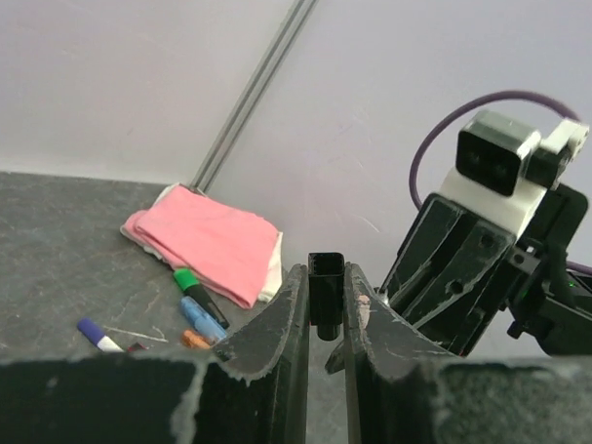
Input: Am I right that point (18,13) is closer to the camera than point (105,210), or not? Answer yes or no.
Output: Yes
Input: what is distance of point (86,126) to the camera
Use mm.
Output: Roughly 675 mm
Input: What's the range from the camera to point (174,124) in mm?
Output: Roughly 801 mm
Input: Using depth, how far is point (162,50) from point (204,112) in mm?
Output: Roughly 166 mm
Input: Tell me the distance from the viewpoint to point (204,112). Use mm.
Output: Roughly 836 mm
Input: Using depth, how far is point (105,210) from point (18,13) in mm?
Output: Roughly 264 mm
Input: What is the distance between the camera and point (162,50) in mm?
Output: Roughly 685 mm
Input: Tell me the distance between the camera and point (82,89). Use mm.
Output: Roughly 633 mm
